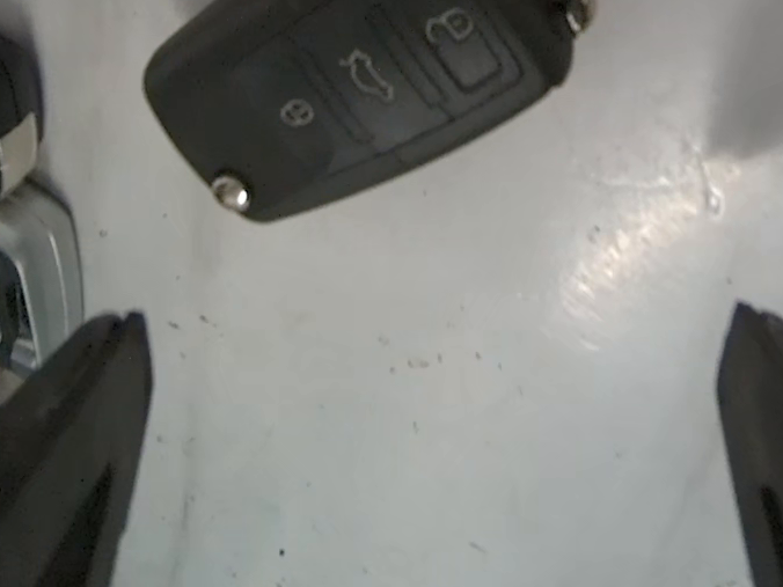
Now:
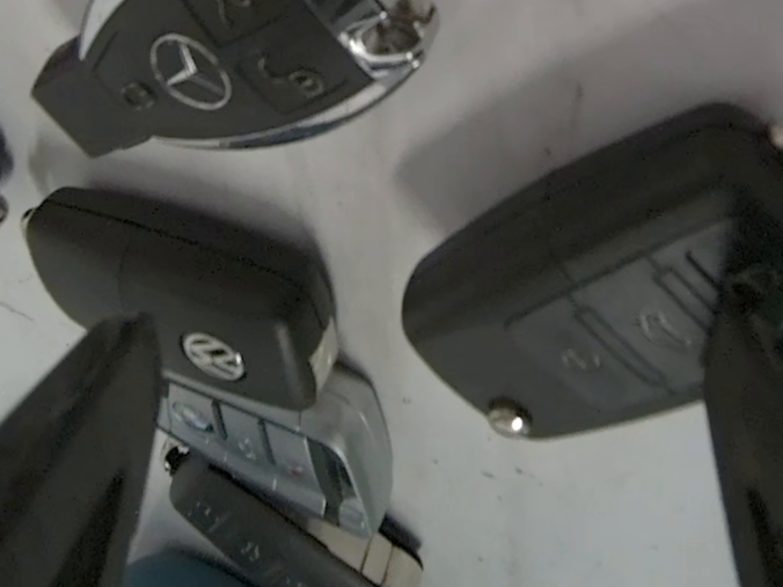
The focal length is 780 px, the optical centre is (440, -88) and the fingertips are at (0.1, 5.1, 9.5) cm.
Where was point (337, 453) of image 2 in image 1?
[18, 273]
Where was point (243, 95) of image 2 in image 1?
out of view
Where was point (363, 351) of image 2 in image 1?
[64, 170]
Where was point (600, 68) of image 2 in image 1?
out of view
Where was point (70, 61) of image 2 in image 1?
out of view
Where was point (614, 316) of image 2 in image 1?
[328, 60]
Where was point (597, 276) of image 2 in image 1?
[313, 9]
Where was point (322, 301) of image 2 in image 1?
[26, 93]
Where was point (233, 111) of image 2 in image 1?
out of view
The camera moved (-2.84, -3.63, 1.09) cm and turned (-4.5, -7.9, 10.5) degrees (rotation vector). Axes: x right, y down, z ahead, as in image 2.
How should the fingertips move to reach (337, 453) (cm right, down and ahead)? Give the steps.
Same point in image 1: (18, 273)
Lens distortion: small
Corrected for the turn = (18, 273) rotated by (4.5, 7.9, -10.5) degrees = (219, 239)
Shift in y = 239 - 453 = -214 px
Pixels from centre = 239 - (-88) = 327 px
Depth = (focal length * move down - pixels from centre * move ahead) / shift = (780 * (-3.63) - 327 * 1.09) / (-214) = (-2831.4 - 356.43) / (-214) = -3187.83 / (-214) = 14.9 cm
Right of the camera: about -2.0 cm
Down from the camera: about 9.7 cm
From the fingertips = (right, down, depth) - fingertips = (-2.0, 9.7, 14.9) - (0.1, 5.1, 9.5) = (-2.1, 4.6, 5.4) cm
Would closing now pinch that exact spot? no
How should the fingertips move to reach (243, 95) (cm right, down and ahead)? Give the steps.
Same point in image 1: out of view, so can't triangulate
Depth by eye: about 10.9 cm
Right of the camera: about -2.7 cm
Down from the camera: about 2.4 cm
From the fingertips = (right, down, depth) - fingertips = (-2.7, 2.4, 10.9) - (0.1, 5.1, 9.5) = (-2.8, -2.7, 1.4) cm
Would closing now pinch that exact spot? no
